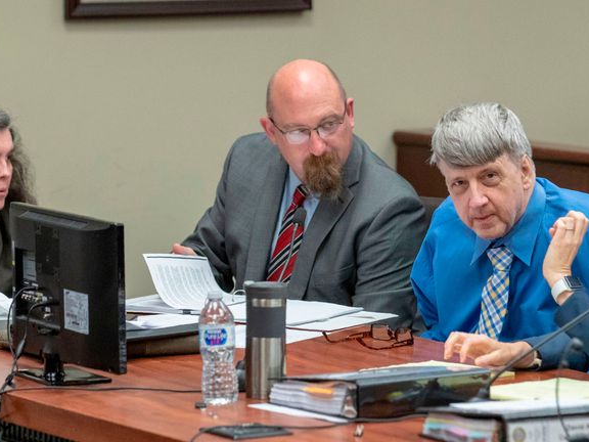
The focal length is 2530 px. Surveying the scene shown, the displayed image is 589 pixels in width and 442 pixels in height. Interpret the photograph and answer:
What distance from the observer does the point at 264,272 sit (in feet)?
25.0

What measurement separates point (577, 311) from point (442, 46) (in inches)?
233

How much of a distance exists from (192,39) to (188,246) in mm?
2486

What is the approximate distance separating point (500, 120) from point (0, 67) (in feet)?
12.2

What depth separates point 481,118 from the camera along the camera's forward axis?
619 centimetres

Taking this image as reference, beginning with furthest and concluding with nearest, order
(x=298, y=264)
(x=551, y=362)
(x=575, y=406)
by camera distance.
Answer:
(x=298, y=264) > (x=551, y=362) > (x=575, y=406)

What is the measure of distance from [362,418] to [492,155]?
5.49 ft

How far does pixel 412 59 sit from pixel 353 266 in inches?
159

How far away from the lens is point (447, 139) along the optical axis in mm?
6162

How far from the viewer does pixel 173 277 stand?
7.04m

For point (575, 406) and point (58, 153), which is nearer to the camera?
point (575, 406)

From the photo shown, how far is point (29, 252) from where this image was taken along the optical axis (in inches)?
223

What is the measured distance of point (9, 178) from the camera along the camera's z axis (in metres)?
7.50

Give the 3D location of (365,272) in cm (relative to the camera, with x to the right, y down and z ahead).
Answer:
(20, 15, 728)

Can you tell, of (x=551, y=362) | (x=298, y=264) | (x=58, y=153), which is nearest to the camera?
(x=551, y=362)

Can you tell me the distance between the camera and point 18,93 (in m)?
9.65

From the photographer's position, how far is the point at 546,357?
5479 mm

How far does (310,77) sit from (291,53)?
10.2 feet

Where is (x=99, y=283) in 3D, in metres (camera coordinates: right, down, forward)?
(-0.40, 0.13, 5.15)

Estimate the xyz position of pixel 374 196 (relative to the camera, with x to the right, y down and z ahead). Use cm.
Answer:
(24, -7, 745)

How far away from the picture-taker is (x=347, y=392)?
15.0ft

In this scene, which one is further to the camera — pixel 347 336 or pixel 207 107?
pixel 207 107

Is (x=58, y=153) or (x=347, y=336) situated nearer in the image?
(x=347, y=336)
